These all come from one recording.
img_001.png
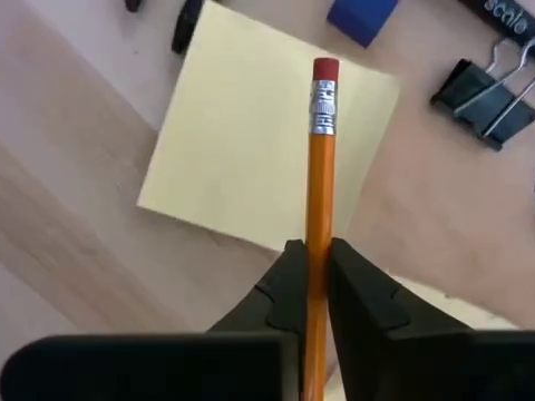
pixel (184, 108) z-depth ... 0.134 m
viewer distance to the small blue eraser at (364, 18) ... 0.128 m
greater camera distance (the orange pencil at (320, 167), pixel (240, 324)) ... the orange pencil at (320, 167)
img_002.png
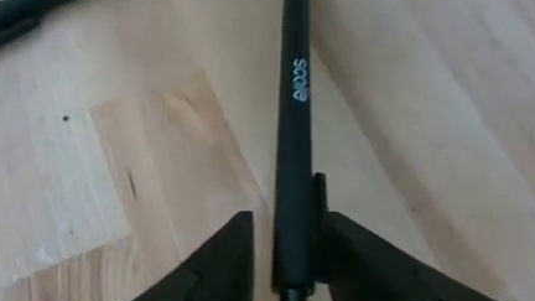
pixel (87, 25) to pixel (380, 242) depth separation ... 0.066 m
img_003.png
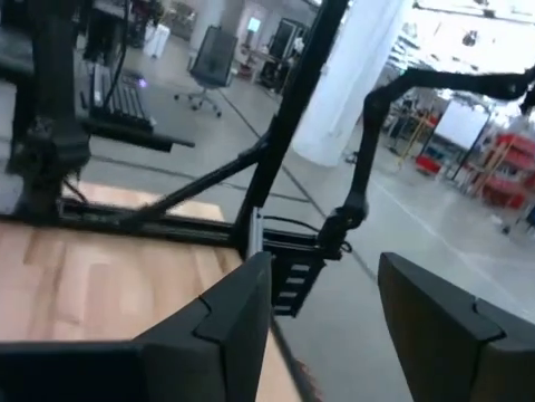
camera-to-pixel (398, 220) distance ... 3.795 m
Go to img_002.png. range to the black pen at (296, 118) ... 0.111 m
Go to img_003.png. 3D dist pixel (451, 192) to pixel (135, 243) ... 5.580 m
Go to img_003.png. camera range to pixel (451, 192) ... 5.335 m
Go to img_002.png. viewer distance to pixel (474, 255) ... 0.135 m
